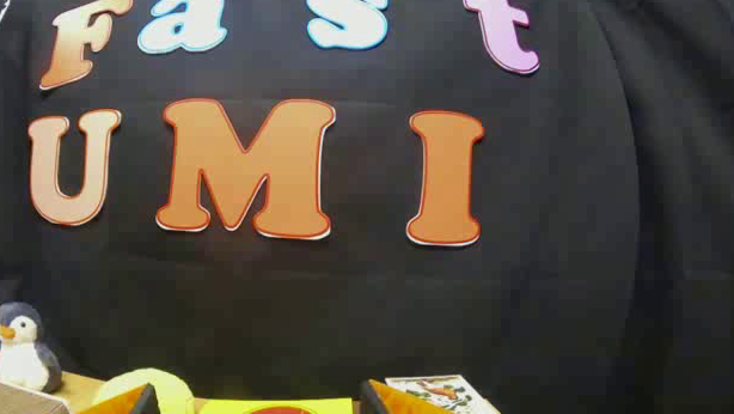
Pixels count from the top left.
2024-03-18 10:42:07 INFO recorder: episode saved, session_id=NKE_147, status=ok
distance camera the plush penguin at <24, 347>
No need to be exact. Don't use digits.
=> forty-four centimetres
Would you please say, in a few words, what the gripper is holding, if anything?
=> Nothing that can be seen
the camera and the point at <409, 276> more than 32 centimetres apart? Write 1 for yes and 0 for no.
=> 1
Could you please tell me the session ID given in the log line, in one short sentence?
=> The session ID is NKE_147.
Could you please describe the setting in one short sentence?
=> Colourful cut-out letters are displayed on a black backdrop, with a few items below them.
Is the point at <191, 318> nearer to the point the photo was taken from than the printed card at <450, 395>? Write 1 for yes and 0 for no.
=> 0
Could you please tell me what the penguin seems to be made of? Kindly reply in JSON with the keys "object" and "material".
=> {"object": "penguin", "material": "soft plush fabric"}
